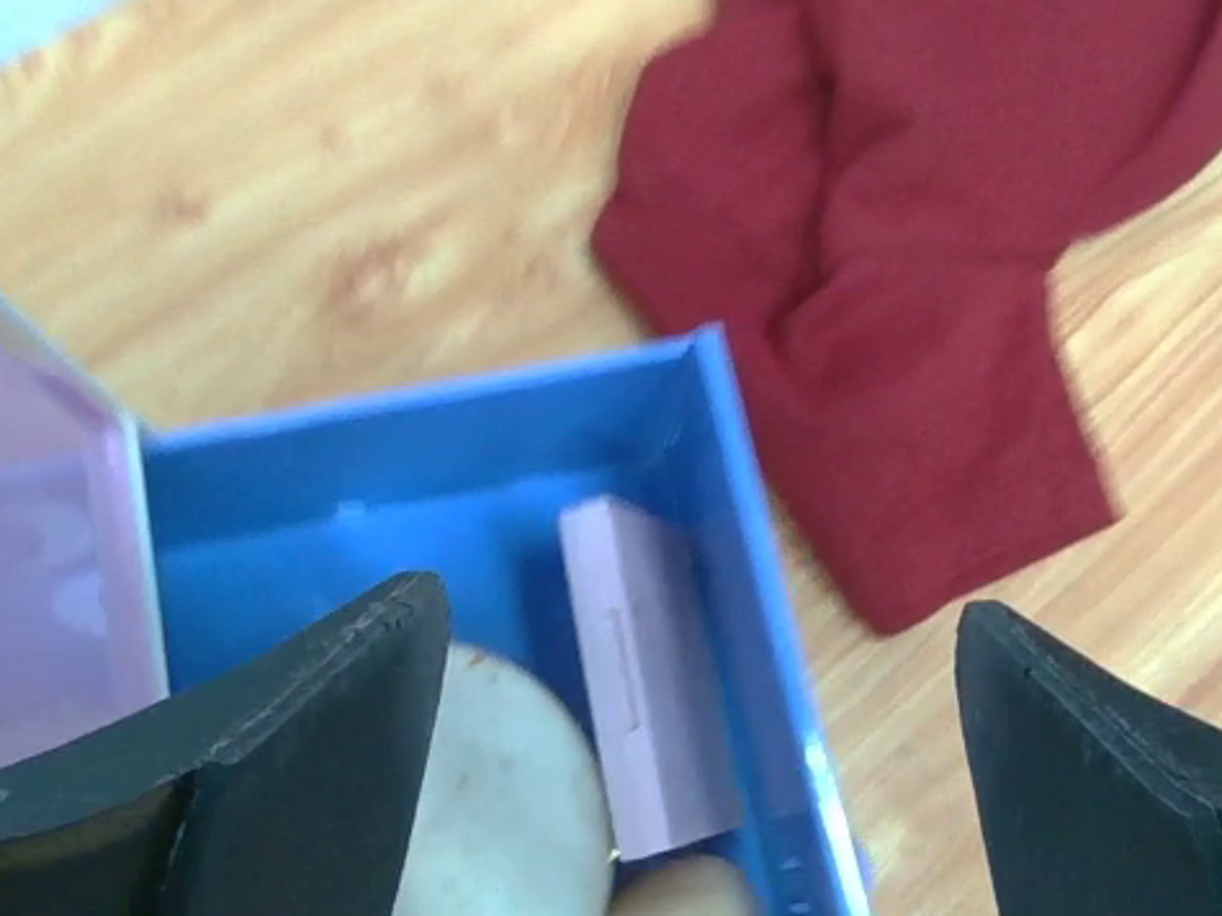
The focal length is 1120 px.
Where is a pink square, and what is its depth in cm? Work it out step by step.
Location: (649, 677)
Edges: (613, 497), (684, 845)
Apparent size = √((684 − 613)² + (845 − 497)²) = 355 px
Actual size ≈ 7.7 cm
Depth = focal length × actual size / apparent size = 1120 × 7.7 / 355 = 24.3 cm
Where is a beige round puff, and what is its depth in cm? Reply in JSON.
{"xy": [495, 870], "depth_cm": 22.6}
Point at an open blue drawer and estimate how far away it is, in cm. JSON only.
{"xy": [443, 433], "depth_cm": 23.8}
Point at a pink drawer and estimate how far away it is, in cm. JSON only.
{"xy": [21, 510], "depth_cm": 15.3}
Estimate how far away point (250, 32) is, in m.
0.409
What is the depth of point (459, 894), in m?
0.225
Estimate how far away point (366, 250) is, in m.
0.390
